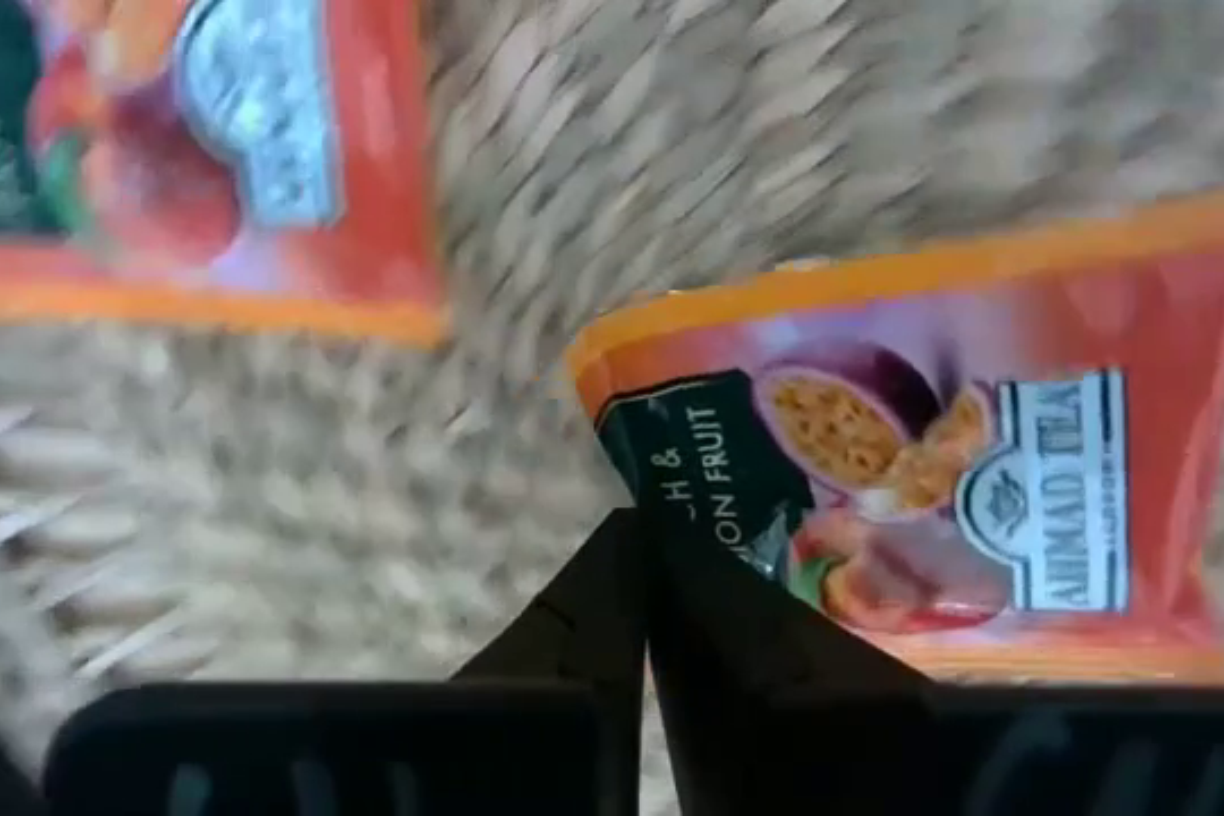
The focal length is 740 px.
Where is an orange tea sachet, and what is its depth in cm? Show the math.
Location: (925, 420)
Endpoints: (598, 427), (1221, 437)
Size in the image = √((1221 - 598)² + (437 - 427)²) = 623 px
Physical size ≈ 7.8 cm
Distance from the camera = focal length · physical size / size in the image = 740 · 7.8 / 623 = 9.3 cm
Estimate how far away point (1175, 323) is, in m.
0.083
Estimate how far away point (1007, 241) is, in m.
0.085
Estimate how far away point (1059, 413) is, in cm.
8.9
